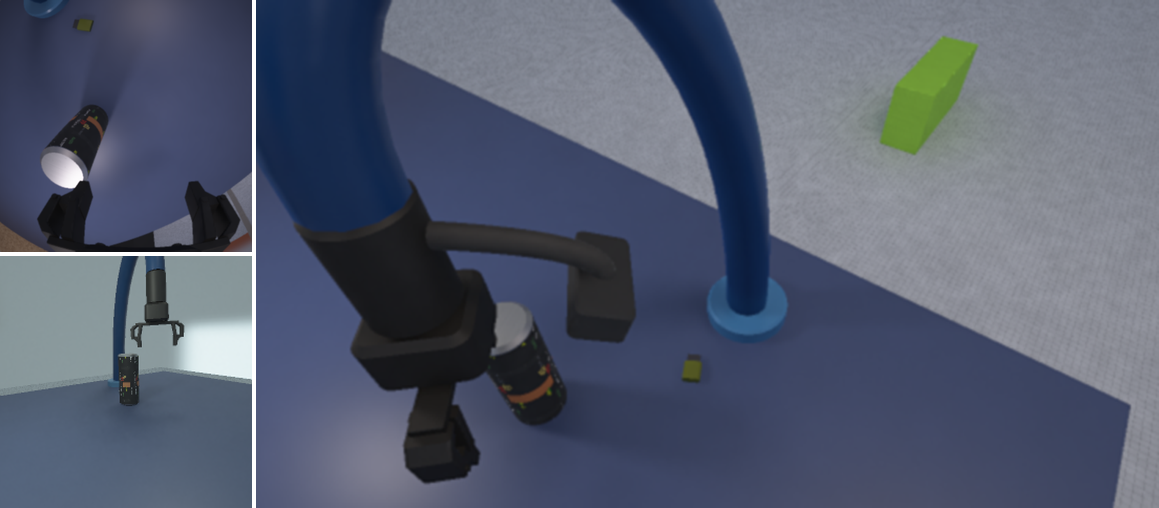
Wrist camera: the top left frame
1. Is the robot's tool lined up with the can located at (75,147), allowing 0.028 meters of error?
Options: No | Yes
No
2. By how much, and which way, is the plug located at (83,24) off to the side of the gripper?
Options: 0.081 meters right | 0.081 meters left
0.081 meters left
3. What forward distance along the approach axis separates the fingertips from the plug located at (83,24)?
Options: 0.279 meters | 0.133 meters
0.133 meters
